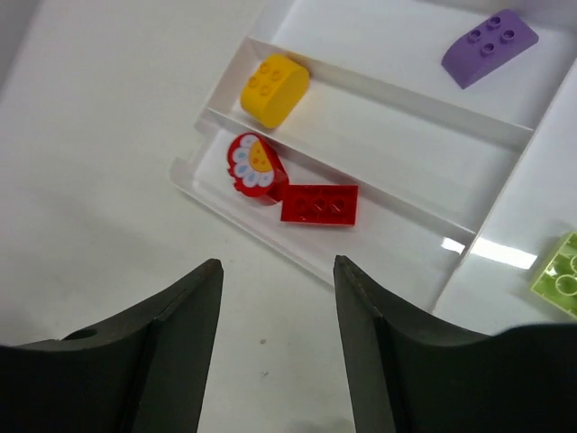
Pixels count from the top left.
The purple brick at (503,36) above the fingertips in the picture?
Yes.
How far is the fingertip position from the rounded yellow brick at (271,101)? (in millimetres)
Roughly 205 mm.
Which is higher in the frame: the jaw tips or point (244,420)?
In the frame, the jaw tips appear higher than point (244,420).
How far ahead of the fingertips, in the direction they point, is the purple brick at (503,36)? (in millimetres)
Around 190 mm forward.
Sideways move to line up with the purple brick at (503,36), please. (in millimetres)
About 165 mm to the right, I think.
